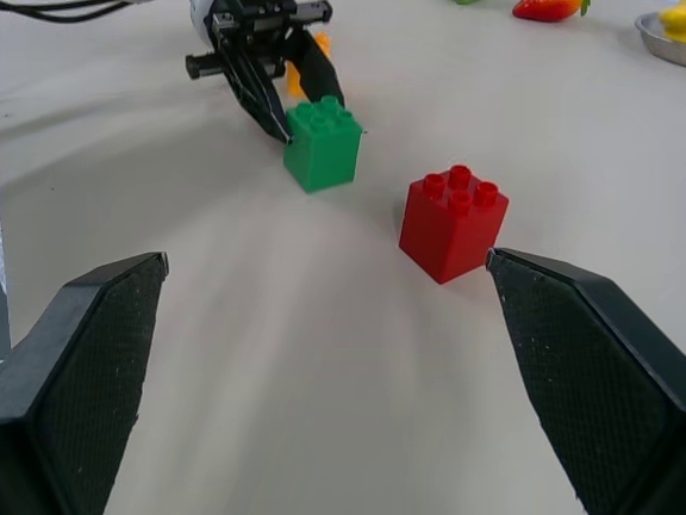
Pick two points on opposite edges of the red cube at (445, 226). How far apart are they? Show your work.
True span ≈ 5.0 cm
Edges: (423, 269), (473, 175)
Span in the image = sqrt((473 - 423)^2 + (269 - 175)^2) = 106 px
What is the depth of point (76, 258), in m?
0.23
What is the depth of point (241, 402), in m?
0.17
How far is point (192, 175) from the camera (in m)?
0.29
